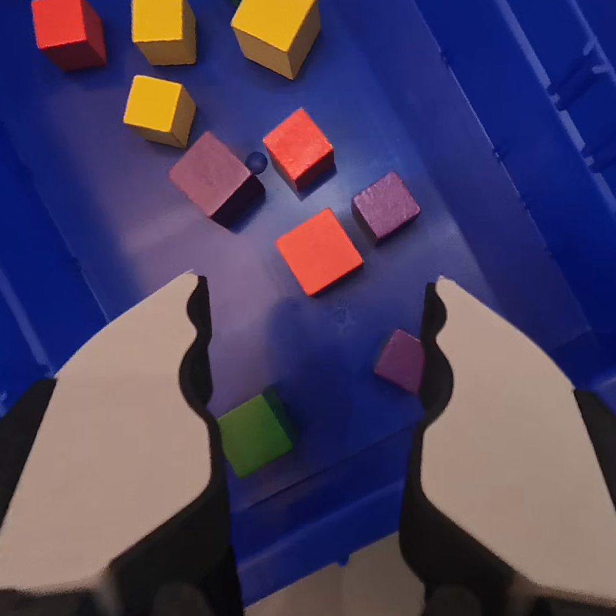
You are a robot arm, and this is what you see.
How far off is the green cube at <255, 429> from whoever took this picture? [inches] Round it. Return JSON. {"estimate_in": 8}
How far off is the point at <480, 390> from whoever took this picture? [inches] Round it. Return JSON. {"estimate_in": 4}
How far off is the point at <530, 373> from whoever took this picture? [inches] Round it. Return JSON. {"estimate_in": 4}
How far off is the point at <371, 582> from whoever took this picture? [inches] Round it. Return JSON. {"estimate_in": 9}
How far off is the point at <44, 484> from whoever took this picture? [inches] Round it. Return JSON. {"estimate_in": 3}
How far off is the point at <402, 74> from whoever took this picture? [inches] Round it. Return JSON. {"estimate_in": 9}
